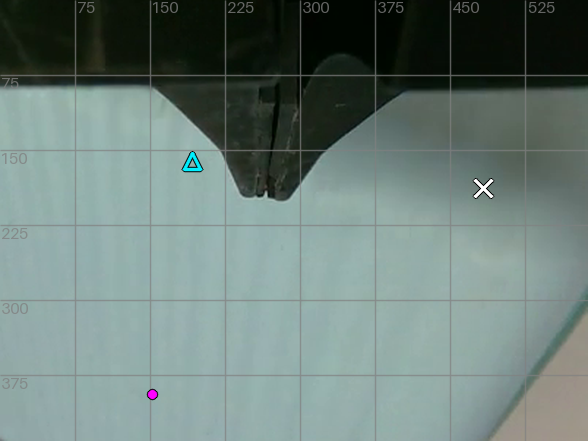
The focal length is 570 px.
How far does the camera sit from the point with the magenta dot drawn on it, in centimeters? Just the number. 32.3
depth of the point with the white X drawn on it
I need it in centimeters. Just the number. 18.9
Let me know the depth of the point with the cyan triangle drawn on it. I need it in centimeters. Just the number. 22.3
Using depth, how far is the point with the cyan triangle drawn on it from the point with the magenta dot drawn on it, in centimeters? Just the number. 16.5
